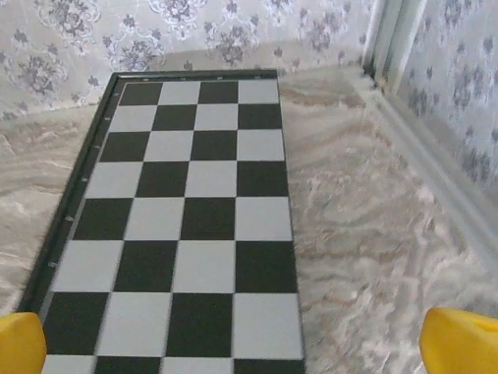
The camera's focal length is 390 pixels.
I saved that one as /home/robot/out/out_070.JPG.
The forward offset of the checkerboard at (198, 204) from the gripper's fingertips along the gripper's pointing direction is 18.8 cm.
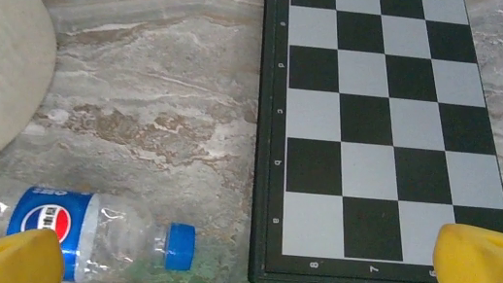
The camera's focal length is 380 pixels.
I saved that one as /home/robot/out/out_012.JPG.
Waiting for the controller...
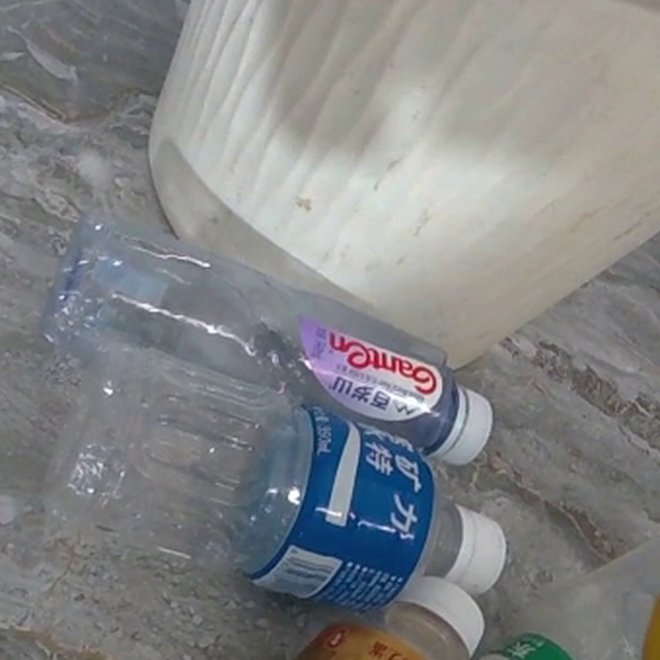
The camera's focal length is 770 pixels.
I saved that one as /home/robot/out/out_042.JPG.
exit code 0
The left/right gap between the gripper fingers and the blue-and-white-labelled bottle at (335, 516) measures 2.5 cm right.
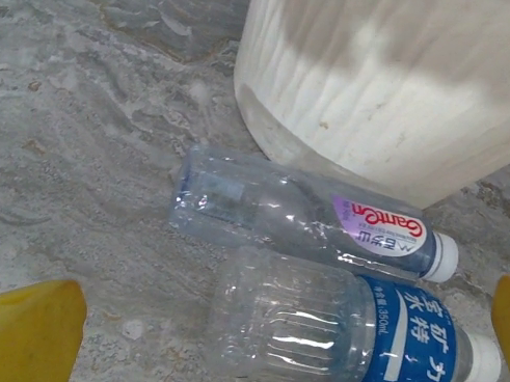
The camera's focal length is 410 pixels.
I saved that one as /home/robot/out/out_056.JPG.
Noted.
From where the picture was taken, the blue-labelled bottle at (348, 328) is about 19.3 cm away.
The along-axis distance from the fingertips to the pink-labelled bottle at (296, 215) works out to 12.2 cm.
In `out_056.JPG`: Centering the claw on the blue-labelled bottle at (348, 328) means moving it 3.0 cm right and 8.9 cm down.
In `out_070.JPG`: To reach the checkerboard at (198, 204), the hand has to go left.
